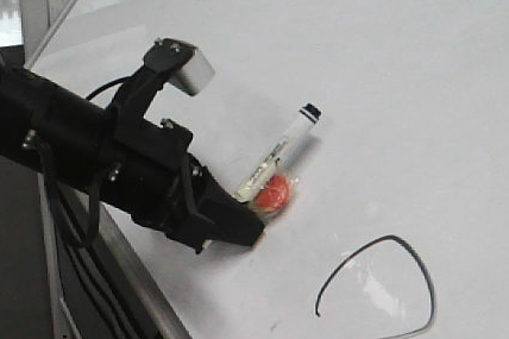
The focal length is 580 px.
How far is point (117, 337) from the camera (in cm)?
71.2
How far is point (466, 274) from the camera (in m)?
0.333
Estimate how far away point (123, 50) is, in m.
0.673
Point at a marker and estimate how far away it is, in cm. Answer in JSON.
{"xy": [283, 151], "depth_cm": 44.4}
